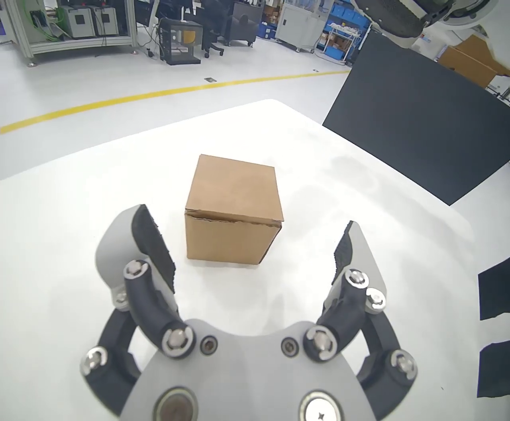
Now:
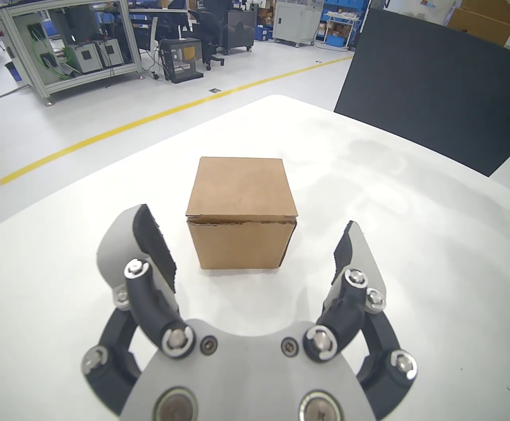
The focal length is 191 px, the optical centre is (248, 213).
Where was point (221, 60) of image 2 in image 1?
[221, 49]
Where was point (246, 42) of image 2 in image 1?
[248, 37]
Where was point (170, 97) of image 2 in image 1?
[163, 79]
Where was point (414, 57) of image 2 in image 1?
[403, 86]
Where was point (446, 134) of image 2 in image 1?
[420, 160]
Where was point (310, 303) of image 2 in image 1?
[285, 300]
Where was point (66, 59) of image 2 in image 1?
[57, 20]
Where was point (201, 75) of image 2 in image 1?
[198, 61]
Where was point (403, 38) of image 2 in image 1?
[396, 66]
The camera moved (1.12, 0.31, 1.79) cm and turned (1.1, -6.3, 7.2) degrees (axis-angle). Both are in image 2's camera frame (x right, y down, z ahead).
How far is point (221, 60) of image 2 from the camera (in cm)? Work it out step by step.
In image 1: (221, 49)
Lens distortion: too large to triangulate
Depth by eye ≈ 305.5 cm
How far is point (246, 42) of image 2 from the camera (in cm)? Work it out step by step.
In image 1: (248, 37)
Lens distortion: too large to triangulate
Depth by eye ≈ 372.8 cm
